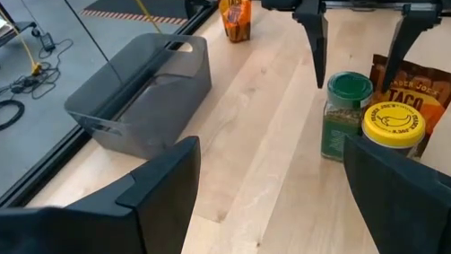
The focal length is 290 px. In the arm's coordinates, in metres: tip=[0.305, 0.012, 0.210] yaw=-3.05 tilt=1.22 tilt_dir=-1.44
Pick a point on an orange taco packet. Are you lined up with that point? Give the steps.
Orange taco packet: at (420, 98)
Going straight down, the gripper lands: below the picture
Gap right in the picture ≈ 0.159 m
Gap up in the picture ≈ 0.155 m
Picture right, in the arm's axes = (cos(yaw), sin(yaw)) = (cos(-3.05), sin(-3.05)) = (-0.996, -0.091)
Picture up, in the arm's axes = (-sin(yaw), cos(yaw)) = (0.091, -0.996)
Move = gap right × picture right + gap up × picture up = 0.159 × (-0.996, -0.091) + 0.155 × (0.091, -0.996) = (-0.144, -0.169) m
Goal = tip + move = (0.305, 0.012) + (-0.144, -0.169) = (0.161, -0.157) m
Distance to move = √((-0.144)² + (-0.169)²) = 0.222 m
Lined up (within 0.02 m)? 0.222 ≥ 0.02, so no
